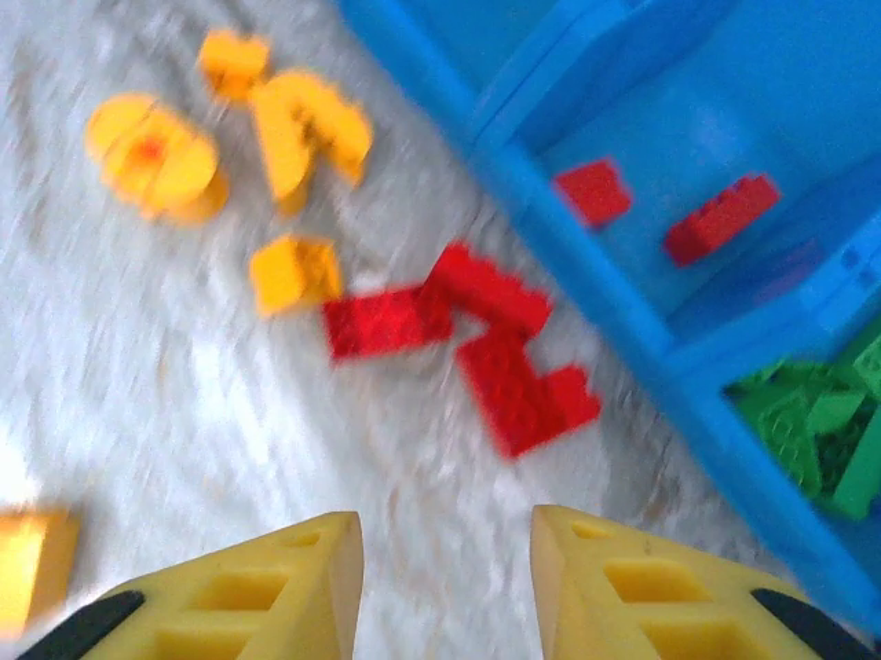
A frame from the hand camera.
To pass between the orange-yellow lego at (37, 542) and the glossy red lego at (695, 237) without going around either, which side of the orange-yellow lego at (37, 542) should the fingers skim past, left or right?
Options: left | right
right

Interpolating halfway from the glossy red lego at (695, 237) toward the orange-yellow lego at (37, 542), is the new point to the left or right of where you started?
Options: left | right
left

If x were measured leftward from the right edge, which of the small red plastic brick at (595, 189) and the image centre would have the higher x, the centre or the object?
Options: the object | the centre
the centre

